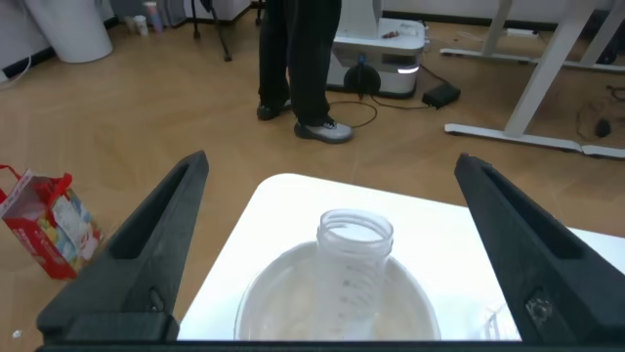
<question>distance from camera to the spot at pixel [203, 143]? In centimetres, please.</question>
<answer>149.3 cm</answer>
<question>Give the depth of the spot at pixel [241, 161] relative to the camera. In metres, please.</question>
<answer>1.395 m</answer>
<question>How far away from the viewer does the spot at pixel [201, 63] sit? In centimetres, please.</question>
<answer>213.0 cm</answer>
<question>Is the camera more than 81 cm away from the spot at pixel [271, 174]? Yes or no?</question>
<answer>yes</answer>
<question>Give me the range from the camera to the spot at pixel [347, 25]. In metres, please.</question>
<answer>1.632 m</answer>
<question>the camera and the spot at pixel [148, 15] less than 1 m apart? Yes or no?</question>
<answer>no</answer>
